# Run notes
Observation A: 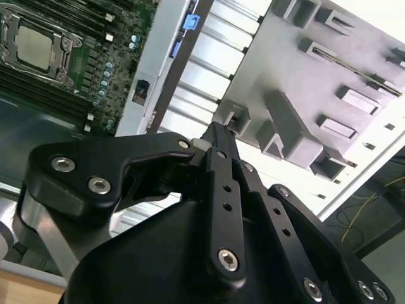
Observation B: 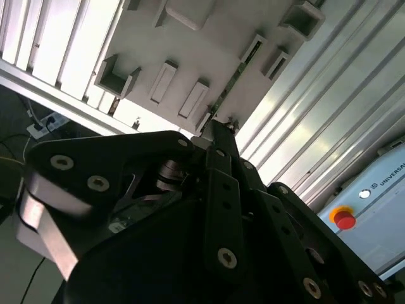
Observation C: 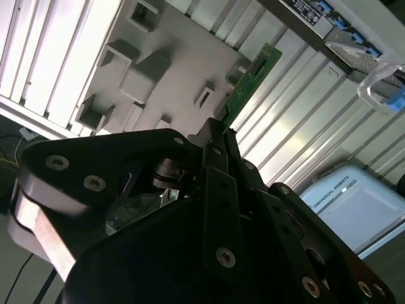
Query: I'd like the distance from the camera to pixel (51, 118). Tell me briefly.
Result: Measured from the camera, pixel (51, 118) is 416mm away.
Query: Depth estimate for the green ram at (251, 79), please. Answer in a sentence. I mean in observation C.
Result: Looking through the camera, the green ram at (251, 79) is about 156mm away.
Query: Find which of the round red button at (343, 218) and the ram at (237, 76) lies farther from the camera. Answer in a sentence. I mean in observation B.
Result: Ranking the round red button at (343, 218) and the ram at (237, 76) by depth, the farther comes out as the round red button.
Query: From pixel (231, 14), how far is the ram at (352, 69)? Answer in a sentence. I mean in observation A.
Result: The distance of pixel (231, 14) from the ram at (352, 69) is about 173mm.
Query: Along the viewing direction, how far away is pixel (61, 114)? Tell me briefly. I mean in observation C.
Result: The depth of pixel (61, 114) is 413mm.
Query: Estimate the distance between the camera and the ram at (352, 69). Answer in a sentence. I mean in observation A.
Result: The camera sees the ram at (352, 69) at a depth of 324mm.
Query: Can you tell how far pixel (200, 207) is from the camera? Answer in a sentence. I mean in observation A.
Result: The distance between the camera and pixel (200, 207) comes out to 87mm.
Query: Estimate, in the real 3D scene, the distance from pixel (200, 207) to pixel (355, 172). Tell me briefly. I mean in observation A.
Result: The estimated distance from pixel (355, 172) to pixel (200, 207) is 428mm.
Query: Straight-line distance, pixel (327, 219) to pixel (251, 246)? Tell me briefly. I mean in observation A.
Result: The straight-line distance between pixel (327, 219) and pixel (251, 246) is 1771mm.
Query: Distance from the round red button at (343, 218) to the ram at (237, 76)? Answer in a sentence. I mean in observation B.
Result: The actual distance between the ram at (237, 76) and the round red button at (343, 218) is close to 268mm.
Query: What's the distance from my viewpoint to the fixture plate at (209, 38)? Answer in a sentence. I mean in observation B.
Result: The range from the camera to the fixture plate at (209, 38) is 305mm.
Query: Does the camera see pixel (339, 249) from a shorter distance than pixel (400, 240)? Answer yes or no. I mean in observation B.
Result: Yes
